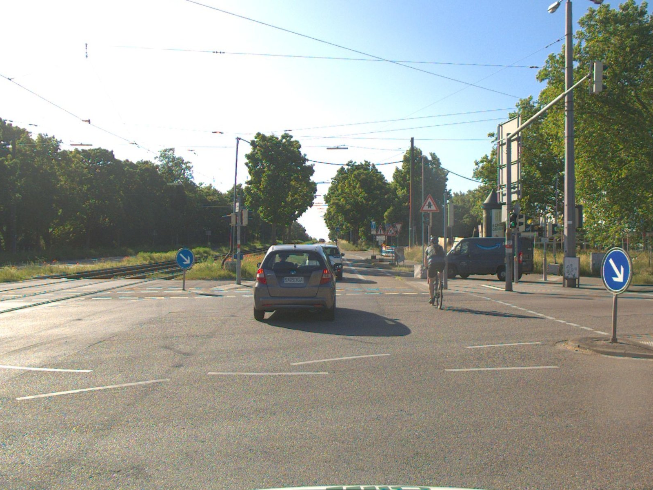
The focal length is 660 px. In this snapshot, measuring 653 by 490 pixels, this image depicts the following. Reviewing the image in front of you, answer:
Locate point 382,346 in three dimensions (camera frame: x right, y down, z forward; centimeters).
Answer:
(81, 141, 958)

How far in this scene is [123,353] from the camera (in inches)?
355

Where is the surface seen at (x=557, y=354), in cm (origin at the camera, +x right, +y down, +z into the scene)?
(310, 140, 878)

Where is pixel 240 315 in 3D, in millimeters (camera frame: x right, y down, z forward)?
(-1775, 1396, 13761)

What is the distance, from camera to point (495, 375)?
7.50 m

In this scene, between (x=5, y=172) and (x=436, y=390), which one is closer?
(x=436, y=390)

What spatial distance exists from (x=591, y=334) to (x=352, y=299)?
330 inches

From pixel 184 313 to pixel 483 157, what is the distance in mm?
56746

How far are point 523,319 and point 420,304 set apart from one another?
3.67 metres

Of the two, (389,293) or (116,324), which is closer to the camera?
(116,324)

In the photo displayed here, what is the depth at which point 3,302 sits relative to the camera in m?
16.7

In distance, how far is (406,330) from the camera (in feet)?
37.6

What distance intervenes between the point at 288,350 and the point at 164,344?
198 cm

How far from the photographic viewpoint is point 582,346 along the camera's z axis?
9.70 metres

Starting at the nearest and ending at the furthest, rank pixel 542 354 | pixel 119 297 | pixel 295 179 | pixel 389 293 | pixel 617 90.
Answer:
pixel 542 354
pixel 119 297
pixel 389 293
pixel 617 90
pixel 295 179

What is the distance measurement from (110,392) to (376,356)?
3453mm

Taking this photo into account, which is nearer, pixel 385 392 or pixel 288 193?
pixel 385 392

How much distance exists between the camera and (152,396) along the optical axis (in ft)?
21.6

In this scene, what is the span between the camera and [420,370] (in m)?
7.72

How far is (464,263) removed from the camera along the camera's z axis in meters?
35.5

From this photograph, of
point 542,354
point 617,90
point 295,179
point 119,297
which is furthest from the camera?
point 295,179

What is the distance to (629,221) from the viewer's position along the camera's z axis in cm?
4269

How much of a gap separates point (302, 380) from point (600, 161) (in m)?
39.6
